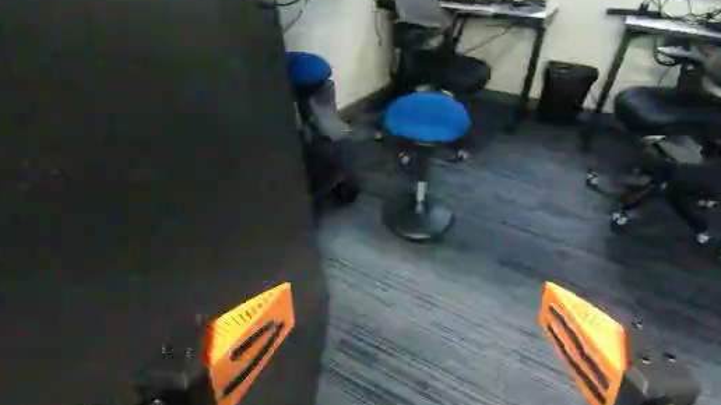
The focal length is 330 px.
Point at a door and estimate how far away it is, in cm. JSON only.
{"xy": [133, 176], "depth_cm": 31.2}
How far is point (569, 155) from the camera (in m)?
2.219
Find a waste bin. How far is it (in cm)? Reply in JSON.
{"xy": [567, 90], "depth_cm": 246.6}
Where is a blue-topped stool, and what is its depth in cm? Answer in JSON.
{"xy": [425, 118], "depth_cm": 123.2}
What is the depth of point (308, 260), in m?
0.876
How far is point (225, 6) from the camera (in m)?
0.431
